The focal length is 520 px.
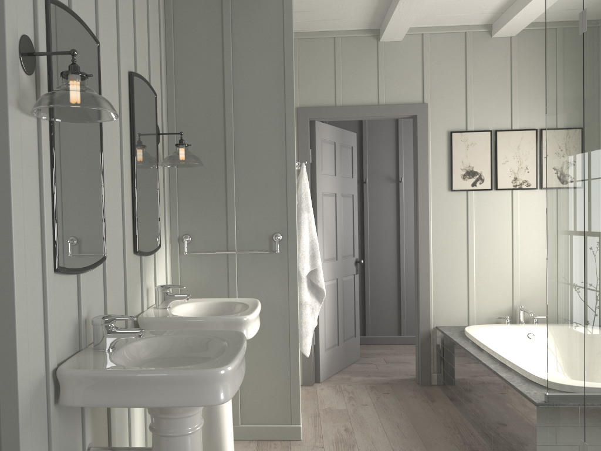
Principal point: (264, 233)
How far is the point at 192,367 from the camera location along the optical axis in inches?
61.0

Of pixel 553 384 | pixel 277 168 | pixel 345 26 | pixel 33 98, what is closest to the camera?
pixel 33 98

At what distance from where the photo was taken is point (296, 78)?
4.06 metres

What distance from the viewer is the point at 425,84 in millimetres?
4007

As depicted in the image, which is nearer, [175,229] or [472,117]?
[175,229]

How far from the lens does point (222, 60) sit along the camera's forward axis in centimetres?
308

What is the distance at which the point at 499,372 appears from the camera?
2863 millimetres

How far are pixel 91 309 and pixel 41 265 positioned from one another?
0.41m

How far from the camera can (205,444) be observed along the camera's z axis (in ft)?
8.30

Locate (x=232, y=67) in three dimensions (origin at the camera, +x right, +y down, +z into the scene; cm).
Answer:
(-19, -98, 307)

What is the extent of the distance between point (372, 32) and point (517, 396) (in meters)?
2.80

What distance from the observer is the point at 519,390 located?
257 cm

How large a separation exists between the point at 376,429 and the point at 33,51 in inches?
111

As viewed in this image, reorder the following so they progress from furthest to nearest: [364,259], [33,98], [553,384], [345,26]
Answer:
1. [364,259]
2. [345,26]
3. [553,384]
4. [33,98]

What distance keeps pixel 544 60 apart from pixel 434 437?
2.91m

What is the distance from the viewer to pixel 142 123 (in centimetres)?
252

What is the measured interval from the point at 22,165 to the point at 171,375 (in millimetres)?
717

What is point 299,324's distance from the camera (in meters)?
3.22

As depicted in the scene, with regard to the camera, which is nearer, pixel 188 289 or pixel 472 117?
pixel 188 289

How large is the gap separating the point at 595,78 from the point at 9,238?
210 cm

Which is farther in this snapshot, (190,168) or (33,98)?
(190,168)

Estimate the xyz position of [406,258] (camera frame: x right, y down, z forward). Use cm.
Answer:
(147, 25, 536)

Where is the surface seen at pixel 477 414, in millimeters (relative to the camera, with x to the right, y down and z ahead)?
(1303, 1108, 3173)
